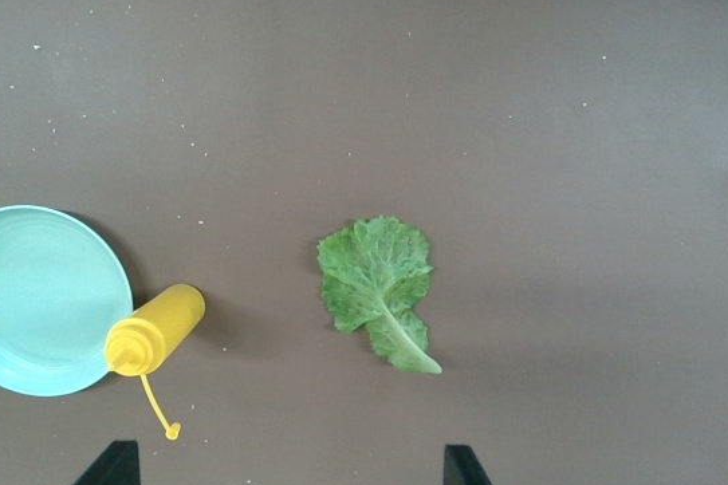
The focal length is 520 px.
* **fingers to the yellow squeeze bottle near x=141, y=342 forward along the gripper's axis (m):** 0.228
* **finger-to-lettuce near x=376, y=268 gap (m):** 0.362
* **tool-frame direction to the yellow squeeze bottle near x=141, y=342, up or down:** down
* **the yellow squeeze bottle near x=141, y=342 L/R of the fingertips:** left
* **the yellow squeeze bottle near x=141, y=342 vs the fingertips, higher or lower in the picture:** higher
